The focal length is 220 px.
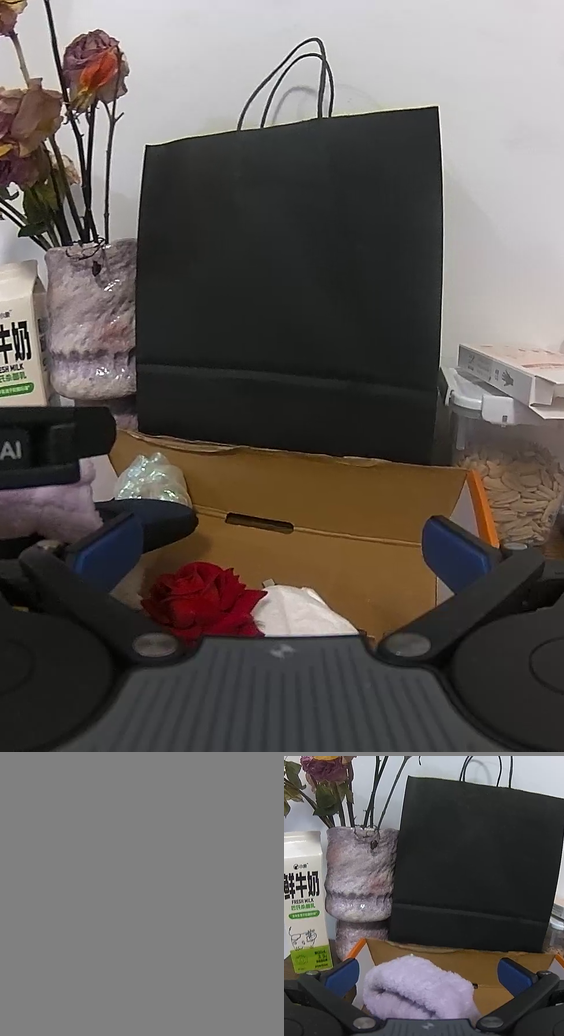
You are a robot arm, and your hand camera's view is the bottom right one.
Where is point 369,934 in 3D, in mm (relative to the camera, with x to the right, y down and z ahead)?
(-89, 62, 343)

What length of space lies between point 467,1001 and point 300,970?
303 millimetres

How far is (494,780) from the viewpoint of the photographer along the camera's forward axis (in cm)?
37.0

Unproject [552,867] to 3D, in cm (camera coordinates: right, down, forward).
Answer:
(19.0, -4.5, 28.1)

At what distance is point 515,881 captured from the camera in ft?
0.985

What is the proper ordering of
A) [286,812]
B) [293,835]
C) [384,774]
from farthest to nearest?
1. [384,774]
2. [293,835]
3. [286,812]

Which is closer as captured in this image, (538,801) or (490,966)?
(538,801)

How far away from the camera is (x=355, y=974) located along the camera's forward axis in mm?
128

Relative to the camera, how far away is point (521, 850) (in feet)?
0.947

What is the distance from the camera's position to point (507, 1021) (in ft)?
0.188

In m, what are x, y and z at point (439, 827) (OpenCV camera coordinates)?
(0.022, -0.100, 0.302)

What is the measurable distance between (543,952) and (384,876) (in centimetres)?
29.0

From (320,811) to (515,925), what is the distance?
35.0cm

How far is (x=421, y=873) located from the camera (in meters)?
0.318

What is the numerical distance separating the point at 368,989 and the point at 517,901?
0.244m

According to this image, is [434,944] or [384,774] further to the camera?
[384,774]

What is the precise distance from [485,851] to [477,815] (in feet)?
0.177

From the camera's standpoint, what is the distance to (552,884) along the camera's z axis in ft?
0.942

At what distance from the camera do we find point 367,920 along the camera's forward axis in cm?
32.5

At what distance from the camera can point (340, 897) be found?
31.8 cm

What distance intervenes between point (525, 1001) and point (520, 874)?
0.857 feet

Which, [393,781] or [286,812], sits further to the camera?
[393,781]

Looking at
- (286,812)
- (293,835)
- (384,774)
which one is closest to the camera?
(286,812)
